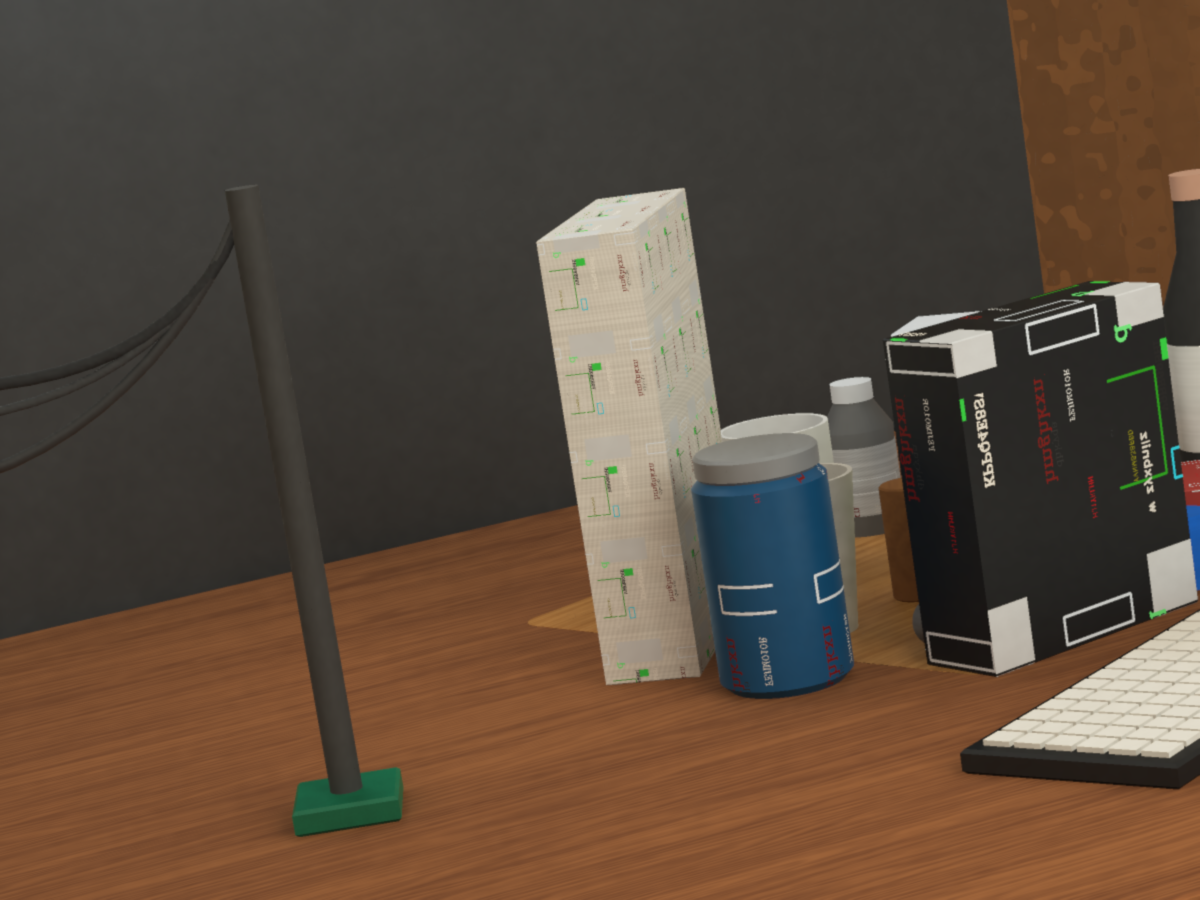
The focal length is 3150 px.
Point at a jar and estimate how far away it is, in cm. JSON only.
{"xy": [771, 566], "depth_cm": 186.1}
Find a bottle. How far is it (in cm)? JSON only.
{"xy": [863, 448], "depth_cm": 225.0}
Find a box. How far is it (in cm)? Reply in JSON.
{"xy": [635, 423], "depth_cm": 193.0}
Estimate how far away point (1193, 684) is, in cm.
172.1
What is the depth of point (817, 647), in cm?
187.5
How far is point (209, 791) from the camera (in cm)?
187.3
